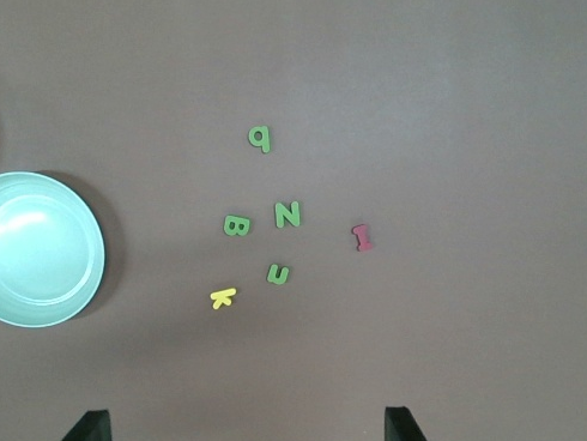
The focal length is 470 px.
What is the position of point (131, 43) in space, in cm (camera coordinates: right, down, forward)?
(-19.7, -21.4, 56.5)

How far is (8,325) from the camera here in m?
0.600

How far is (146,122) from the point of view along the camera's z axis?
57.5 centimetres

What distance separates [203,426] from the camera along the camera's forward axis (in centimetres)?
61.8

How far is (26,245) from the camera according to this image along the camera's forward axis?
58.3 cm

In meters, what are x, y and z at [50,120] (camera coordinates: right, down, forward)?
(-0.303, -0.125, 0.573)

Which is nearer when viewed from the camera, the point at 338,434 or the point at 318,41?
the point at 318,41

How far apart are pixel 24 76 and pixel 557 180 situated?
2.211 ft

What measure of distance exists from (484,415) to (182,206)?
491mm

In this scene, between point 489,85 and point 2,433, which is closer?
point 489,85

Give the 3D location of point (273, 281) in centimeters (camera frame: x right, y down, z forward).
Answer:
(-2.6, 7.8, 59.5)

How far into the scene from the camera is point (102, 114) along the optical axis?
1.881ft

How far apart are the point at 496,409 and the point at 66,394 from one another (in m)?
0.588

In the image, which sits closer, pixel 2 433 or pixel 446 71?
pixel 446 71

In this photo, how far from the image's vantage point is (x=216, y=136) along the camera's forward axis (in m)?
0.578

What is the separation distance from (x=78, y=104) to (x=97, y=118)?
1.11 inches

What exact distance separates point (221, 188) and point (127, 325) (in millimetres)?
221

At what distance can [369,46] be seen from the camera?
0.569 m

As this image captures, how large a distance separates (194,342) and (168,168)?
23.0 centimetres

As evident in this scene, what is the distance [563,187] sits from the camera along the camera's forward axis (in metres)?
0.590

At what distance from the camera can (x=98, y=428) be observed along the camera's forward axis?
132 millimetres
